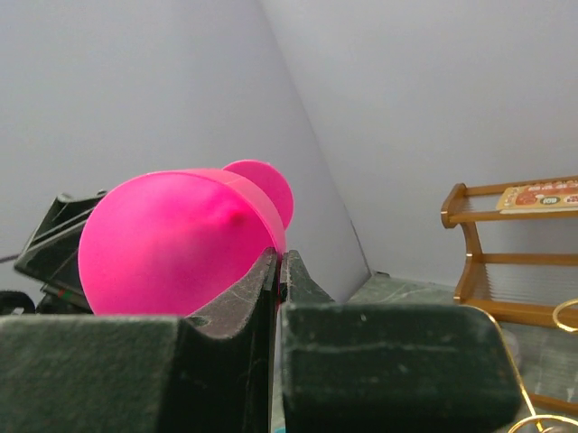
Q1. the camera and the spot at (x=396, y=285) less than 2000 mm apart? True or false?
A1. true

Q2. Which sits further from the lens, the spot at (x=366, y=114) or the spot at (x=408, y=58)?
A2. spot at (x=366, y=114)

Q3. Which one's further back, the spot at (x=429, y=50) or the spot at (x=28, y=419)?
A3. spot at (x=429, y=50)

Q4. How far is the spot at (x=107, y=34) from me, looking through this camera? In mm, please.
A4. 608

